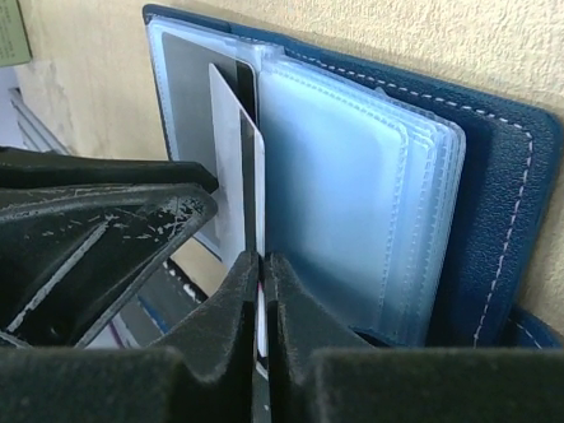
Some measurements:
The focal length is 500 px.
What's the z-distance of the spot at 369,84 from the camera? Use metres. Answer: 0.111 metres.
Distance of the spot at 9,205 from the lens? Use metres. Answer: 0.149 metres.
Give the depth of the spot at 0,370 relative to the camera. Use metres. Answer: 0.033 metres.
